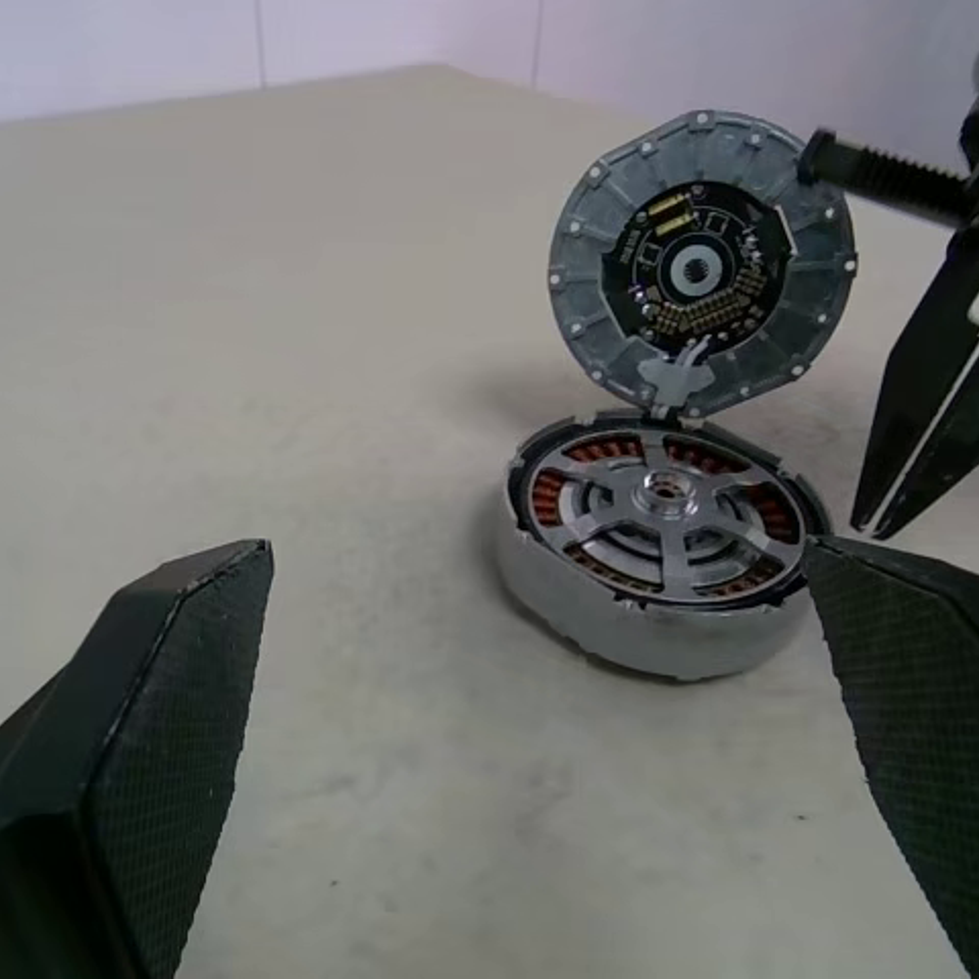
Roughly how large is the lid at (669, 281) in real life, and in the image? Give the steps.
Real size ~ 8.2 cm
Edge pixels: (563, 335), (841, 196)
Size in pixels = sqrt((841 - 563)**2 + (335 - 196)**2) = 311 px
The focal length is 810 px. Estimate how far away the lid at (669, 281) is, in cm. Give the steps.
Distance from the camera = focal length * real size / size in pixels = 810 * 8.2 / 311 = 21.4 cm
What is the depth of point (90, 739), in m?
0.061
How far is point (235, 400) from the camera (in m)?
0.282
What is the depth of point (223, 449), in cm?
25.9
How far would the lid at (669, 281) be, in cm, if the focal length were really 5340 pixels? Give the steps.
Distance from the camera = focal length * real size / size in pixels = 5340 * 8.2 / 311 = 140.8 cm
